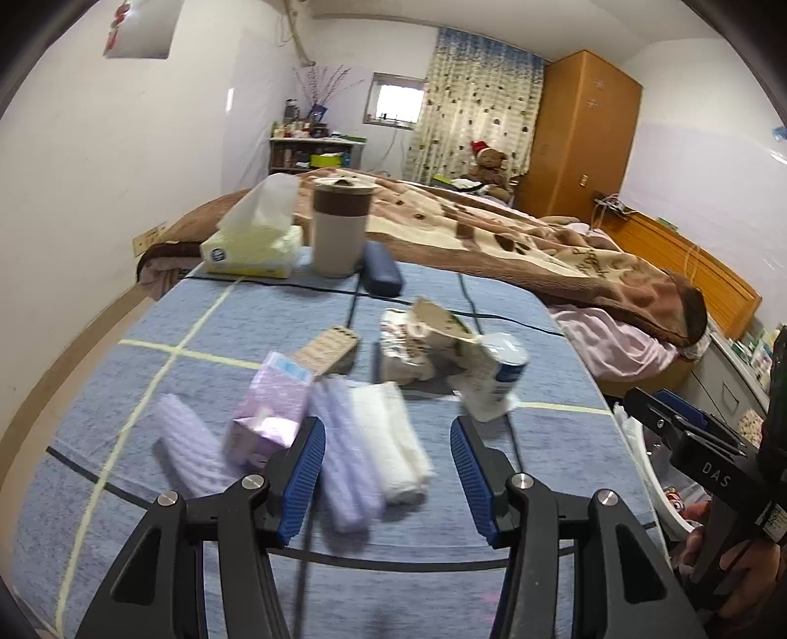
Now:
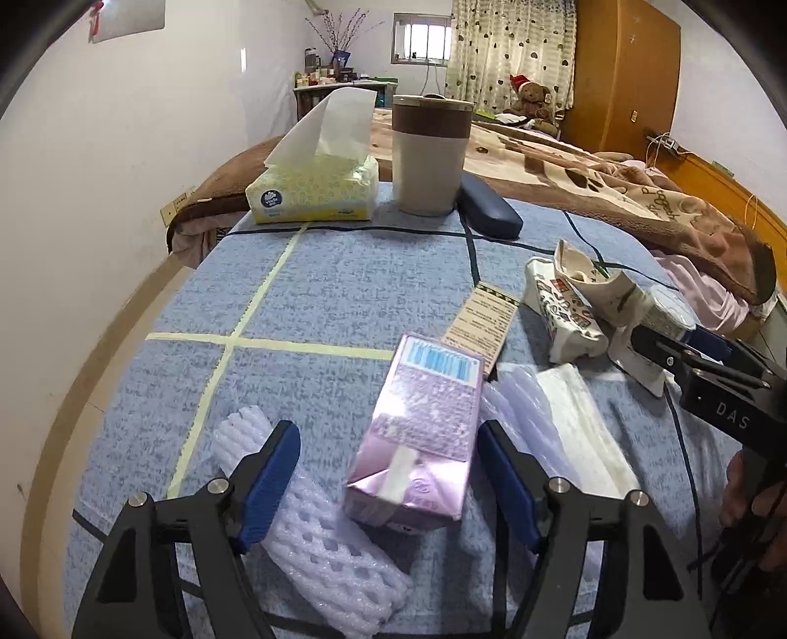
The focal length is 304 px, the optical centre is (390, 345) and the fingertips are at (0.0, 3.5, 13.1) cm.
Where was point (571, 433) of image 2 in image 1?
[370, 421]
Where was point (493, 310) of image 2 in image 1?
[336, 342]
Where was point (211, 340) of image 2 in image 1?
[163, 348]
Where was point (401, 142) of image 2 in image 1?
[316, 219]
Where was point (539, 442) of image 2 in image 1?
[341, 422]
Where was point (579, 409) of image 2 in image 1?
[387, 409]
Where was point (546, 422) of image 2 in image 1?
[347, 411]
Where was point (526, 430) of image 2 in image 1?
[335, 414]
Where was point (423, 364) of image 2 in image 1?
[280, 368]
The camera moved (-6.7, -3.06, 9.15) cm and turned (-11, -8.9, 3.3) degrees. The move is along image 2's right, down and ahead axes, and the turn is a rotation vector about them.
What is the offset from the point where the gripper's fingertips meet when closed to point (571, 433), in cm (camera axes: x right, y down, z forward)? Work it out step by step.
In image 1: (370, 421)
Lens distortion: too large to triangulate
Estimated depth ≈ 12.8 cm
Right of the camera ≈ 9.1 cm
Down from the camera ≈ 4.4 cm
Offset = (right, down, depth) − fingertips = (9.1, 4.4, 12.8) − (0.0, 3.5, 13.1) = (9.1, 0.9, -0.3) cm
Between the fingers? no
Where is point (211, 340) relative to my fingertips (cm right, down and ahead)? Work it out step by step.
In image 1: (163, 348)
Lens distortion: too large to triangulate
Estimated depth ≈ 18.1 cm
Right of the camera ≈ -12.2 cm
Down from the camera ≈ -0.3 cm
Offset = (right, down, depth) − fingertips = (-12.2, -0.3, 18.1) − (0.0, 3.5, 13.1) = (-12.2, -3.8, 5.0) cm
Between the fingers? no
